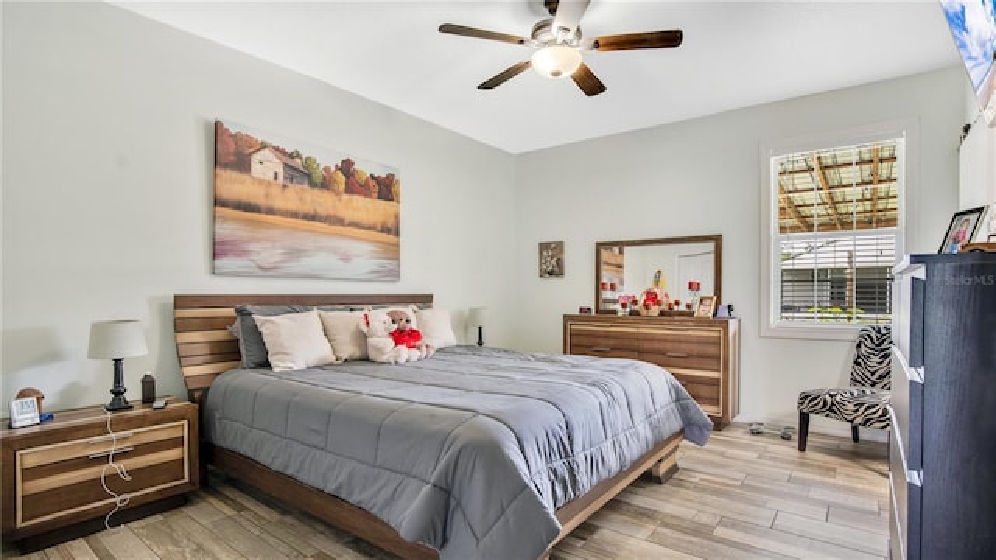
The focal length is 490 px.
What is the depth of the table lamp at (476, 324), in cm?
487.5
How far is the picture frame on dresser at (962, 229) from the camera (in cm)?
264.5
